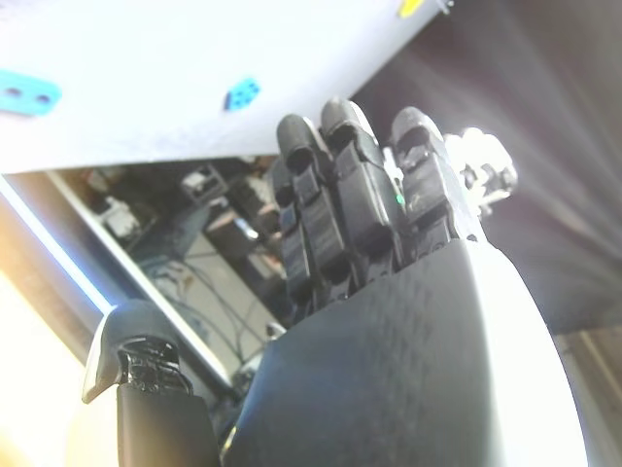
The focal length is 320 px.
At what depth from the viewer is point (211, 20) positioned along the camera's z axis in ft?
0.948

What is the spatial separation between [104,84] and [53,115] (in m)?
0.047

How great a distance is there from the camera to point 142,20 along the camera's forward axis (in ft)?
0.790

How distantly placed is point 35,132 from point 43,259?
270mm

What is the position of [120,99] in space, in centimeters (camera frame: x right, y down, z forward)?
(-19.5, -13.6, 29.0)

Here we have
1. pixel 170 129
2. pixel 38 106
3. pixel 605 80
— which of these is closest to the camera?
pixel 38 106

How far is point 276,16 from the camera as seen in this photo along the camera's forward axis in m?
0.347

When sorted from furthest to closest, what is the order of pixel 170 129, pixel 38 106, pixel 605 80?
pixel 605 80 → pixel 170 129 → pixel 38 106

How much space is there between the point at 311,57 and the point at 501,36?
19.61 inches

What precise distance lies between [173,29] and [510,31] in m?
0.739

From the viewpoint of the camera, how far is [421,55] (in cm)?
76.3

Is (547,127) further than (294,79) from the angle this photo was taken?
Yes

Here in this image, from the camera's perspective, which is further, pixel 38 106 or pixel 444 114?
pixel 444 114

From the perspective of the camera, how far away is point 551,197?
2.704 ft

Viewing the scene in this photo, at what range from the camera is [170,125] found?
1.241ft

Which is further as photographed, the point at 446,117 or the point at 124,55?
the point at 446,117

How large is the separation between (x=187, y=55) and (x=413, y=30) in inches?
23.72

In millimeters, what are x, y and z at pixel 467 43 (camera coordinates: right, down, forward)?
(309, -470, 728)

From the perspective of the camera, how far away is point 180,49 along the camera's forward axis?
0.292 metres

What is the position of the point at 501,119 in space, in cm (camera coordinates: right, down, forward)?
(41.1, -31.5, 77.7)

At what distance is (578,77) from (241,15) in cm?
73.8

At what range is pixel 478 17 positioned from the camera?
702 mm

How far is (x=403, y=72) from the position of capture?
789 millimetres
